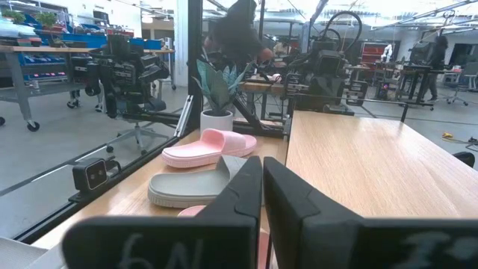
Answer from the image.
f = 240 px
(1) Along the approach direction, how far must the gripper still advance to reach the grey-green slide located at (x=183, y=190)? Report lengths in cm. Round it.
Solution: ~26 centimeters
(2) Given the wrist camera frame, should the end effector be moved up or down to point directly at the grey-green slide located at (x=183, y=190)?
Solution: down
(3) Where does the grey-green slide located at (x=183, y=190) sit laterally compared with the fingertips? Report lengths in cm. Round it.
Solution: left 11 centimeters
